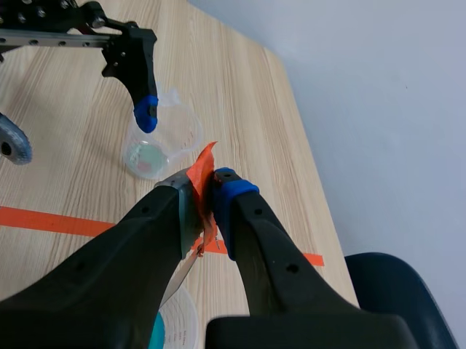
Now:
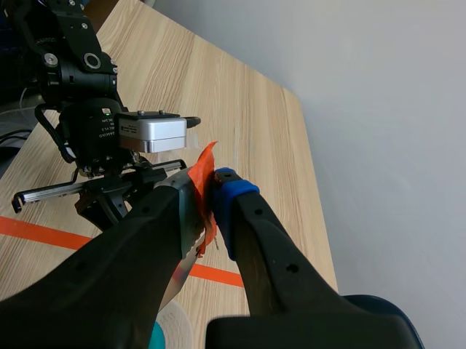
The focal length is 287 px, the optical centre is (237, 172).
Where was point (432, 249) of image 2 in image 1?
[424, 203]
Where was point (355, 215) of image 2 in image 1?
[346, 177]
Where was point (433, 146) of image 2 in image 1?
[423, 97]
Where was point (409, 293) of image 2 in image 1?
[401, 250]
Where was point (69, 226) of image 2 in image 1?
[32, 204]
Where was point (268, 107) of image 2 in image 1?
[250, 67]
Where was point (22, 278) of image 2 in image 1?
out of view
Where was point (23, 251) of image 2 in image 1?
out of view
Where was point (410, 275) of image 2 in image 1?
[402, 232]
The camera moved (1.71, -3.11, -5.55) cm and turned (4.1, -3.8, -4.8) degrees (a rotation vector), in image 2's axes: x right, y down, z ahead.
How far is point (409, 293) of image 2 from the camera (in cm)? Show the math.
Match in image 1: (401, 250)
Lens distortion: small
Without the rotation = (401, 250) rotated by (-4.1, 3.8, 4.8) degrees = (423, 292)
Parallax in x = 423 - 409 = 14 px
Pixels from centre = 423 - 237 = 186 px
Depth = (focal length * move right - pixels from centre * move ahead) / parallax = (287 * 1.71 - 186 * (-5.55)) / 14 = (490.77 - (-1032.3)) / 14 = 1523.07 / 14 = 108.8 cm
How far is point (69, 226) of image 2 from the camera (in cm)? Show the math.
Match in image 1: (32, 204)
Lens distortion: small
Without the rotation = (32, 204) rotated by (-4.1, 3.8, 4.8) degrees = (55, 207)
Parallax in y = 207 - 226 = -19 px
Pixels from centre = 207 - 172 = 35 px
Depth = (focal length * move down - pixels from centre * move ahead) / parallax = (287 * (-3.11) - 35 * (-5.55)) / (-19) = (-892.57 - (-194.25)) / (-19) = -698.32 / (-19) = 36.8 cm
